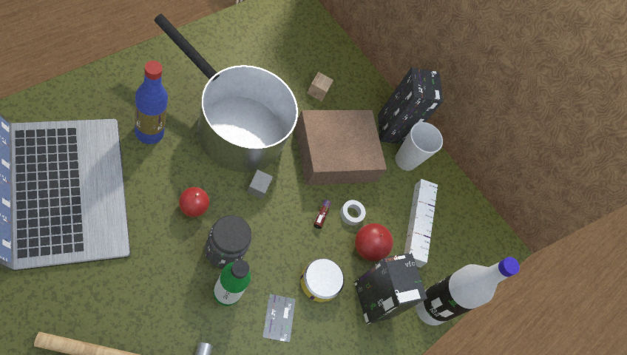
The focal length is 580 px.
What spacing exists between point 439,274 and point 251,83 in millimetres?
592

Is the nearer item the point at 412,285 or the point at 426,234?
the point at 412,285

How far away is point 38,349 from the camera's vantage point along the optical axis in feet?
3.287

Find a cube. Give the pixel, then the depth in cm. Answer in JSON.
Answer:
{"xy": [319, 86], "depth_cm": 136.1}

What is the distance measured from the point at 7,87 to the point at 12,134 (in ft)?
3.825

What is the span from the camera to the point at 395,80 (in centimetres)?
151.7

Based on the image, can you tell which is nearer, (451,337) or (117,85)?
(117,85)

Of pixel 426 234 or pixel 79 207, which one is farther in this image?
pixel 426 234

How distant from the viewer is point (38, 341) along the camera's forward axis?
98.5cm

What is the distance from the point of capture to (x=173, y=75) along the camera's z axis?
1313 millimetres

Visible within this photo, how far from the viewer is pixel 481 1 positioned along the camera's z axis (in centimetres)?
120.0

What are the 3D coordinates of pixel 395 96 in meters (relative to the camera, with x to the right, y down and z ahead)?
(0.187, -0.184, 1.323)

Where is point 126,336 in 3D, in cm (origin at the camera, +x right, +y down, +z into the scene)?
(-33.6, 28.7, 105.0)

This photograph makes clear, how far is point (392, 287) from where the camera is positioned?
105.8 centimetres

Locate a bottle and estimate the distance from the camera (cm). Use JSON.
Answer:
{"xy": [463, 291], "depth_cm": 106.1}

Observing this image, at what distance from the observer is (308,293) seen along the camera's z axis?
3.807 ft

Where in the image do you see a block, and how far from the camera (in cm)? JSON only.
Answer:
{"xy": [259, 184], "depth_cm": 121.8}

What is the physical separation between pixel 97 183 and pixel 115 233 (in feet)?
0.361

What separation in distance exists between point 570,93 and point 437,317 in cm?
51.6

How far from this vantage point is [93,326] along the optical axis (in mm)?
1042
